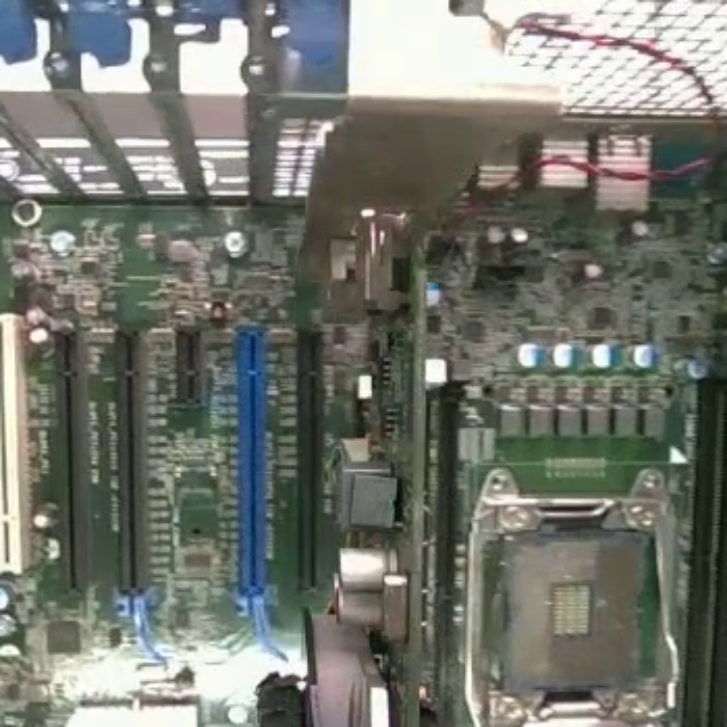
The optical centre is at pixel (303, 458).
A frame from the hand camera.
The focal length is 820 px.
Query: What are the coordinates, in meters, of the square processor socket in a camera-centered frame with axes x forward, y left, z up?
Result: (0.294, -0.096, -0.047)
